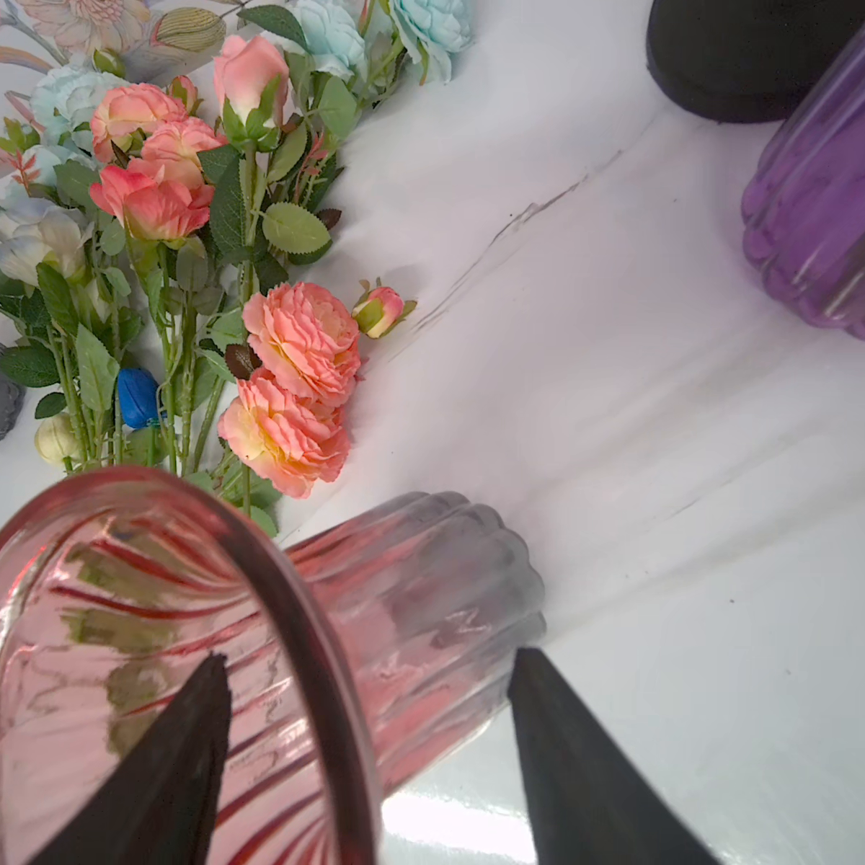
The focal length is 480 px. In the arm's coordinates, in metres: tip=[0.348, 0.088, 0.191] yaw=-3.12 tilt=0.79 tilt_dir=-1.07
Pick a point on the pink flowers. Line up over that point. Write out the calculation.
Pink flowers: pixel (301, 344)
Going straight down, the gripper lands at: (512, 592)
Offset right in the image ≈ -0.094 m
Offset up in the image ≈ 0.119 m
Image right, in the arm's axes = (cos(yaw), sin(yaw)) = (cos(-3.12), sin(-3.12)) = (-1.000, -0.022)
Image up, in the arm's axes = (-sin(yaw), cos(yaw)) = (0.022, -1.000)
Move = offset right × image right + offset up × image up = -0.094 × (-1.000, -0.022) + 0.119 × (0.022, -1.000) = (0.097, -0.117) m
Goal = tip + move = (0.348, 0.088) + (0.097, -0.117) = (0.445, -0.029) m
Length of the move = √(0.097² + (-0.117)²) = 0.152 m
Lined up before moving (within 0.02 m)? 0.152 ≥ 0.02, so no
